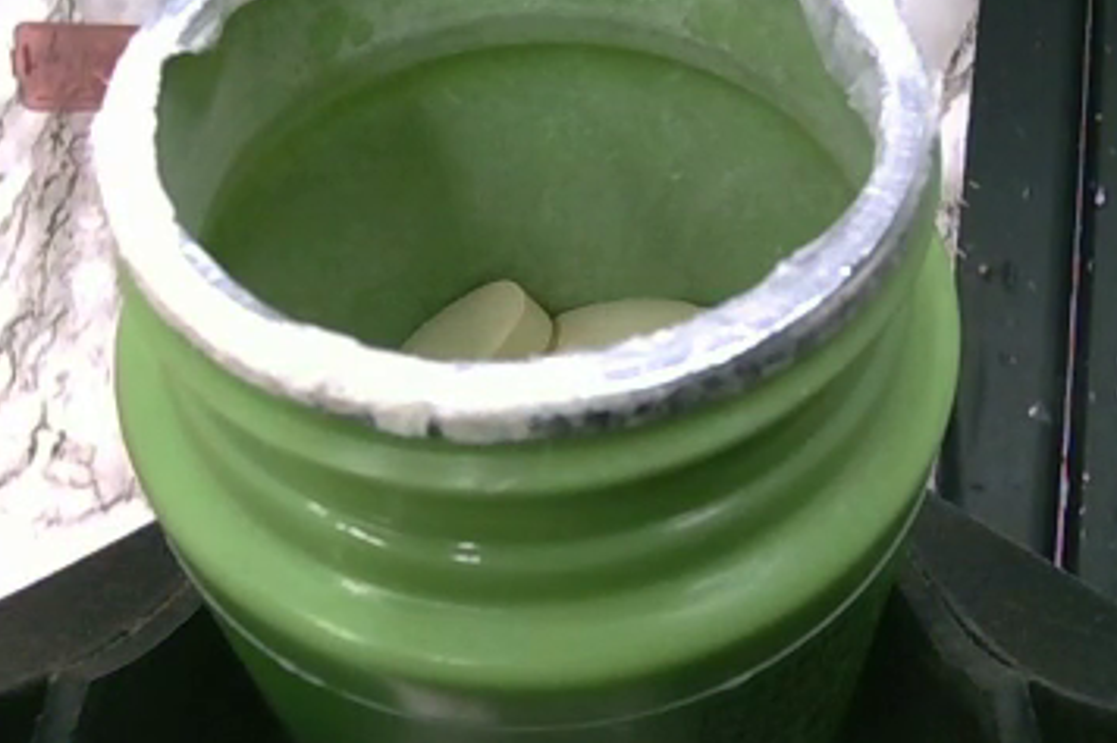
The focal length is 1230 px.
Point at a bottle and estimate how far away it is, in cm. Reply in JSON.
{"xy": [550, 606], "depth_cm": 6.3}
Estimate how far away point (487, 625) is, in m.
0.063
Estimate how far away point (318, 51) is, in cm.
7.7
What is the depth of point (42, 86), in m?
0.319
